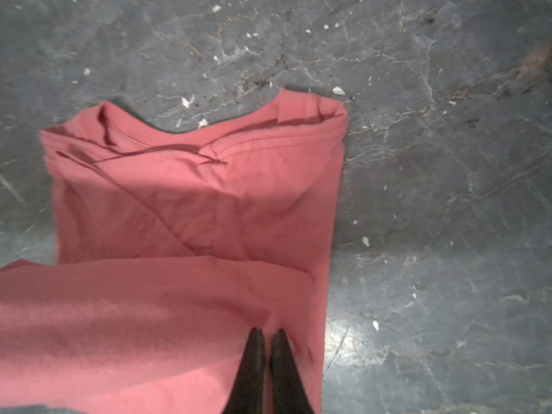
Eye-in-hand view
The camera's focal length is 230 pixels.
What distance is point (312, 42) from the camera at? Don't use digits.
Seven inches.
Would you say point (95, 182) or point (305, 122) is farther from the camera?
Point (95, 182).
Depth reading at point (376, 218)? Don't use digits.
Seven inches.
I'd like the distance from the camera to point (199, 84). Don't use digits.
Eight inches.
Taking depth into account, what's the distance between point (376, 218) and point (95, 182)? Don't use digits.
Nine inches.
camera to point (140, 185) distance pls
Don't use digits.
Eight inches.
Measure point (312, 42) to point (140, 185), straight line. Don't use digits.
Seven inches.
